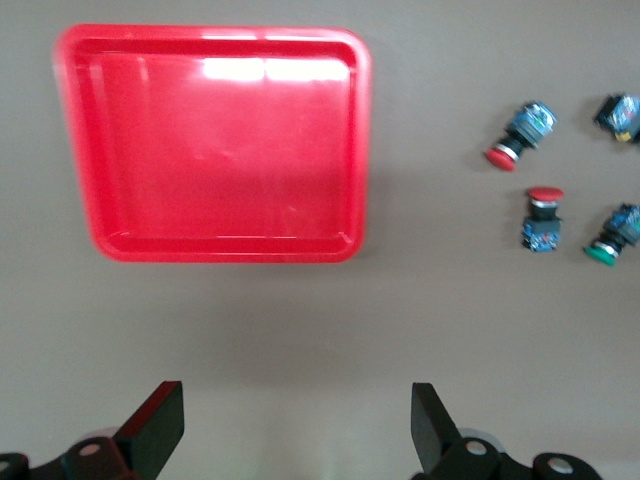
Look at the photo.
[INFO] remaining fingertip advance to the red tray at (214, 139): 31 cm
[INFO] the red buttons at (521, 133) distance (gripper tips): 41 cm
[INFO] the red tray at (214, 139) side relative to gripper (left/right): left
